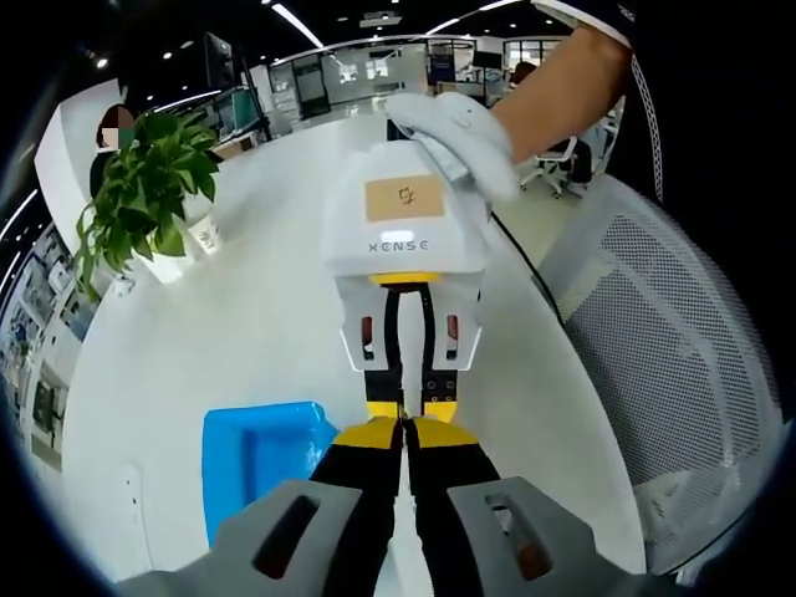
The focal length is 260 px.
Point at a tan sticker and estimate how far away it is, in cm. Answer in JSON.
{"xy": [402, 198], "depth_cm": 8.3}
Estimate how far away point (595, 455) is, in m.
0.159
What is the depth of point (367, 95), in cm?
413.4
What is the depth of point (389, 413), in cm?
15.9
